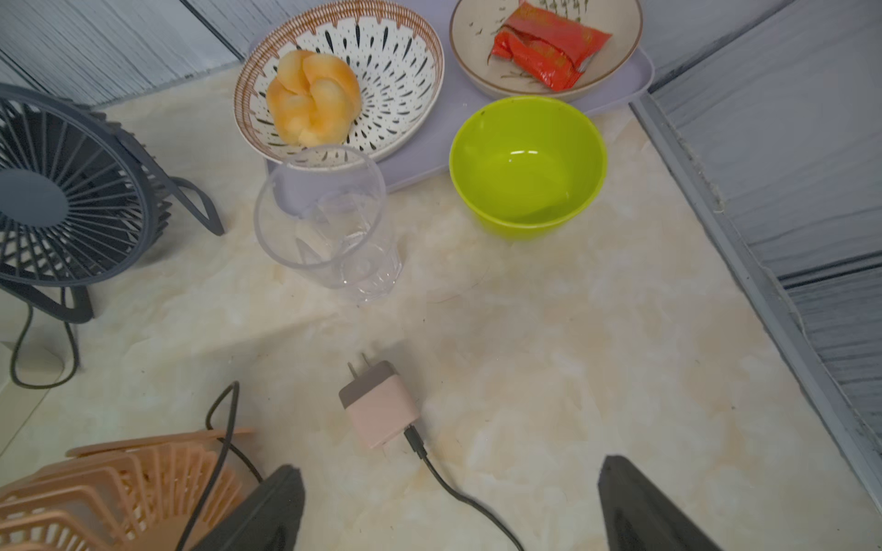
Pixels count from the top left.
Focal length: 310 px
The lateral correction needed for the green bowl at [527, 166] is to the right.
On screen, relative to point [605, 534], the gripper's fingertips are higher.
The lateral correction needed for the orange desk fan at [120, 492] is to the left.
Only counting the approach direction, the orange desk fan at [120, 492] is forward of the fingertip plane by 1.8 cm.
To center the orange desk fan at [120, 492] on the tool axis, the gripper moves 13.5 cm left and 4.0 cm down.
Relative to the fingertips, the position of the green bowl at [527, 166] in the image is higher.
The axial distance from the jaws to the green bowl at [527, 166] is 23.0 cm.
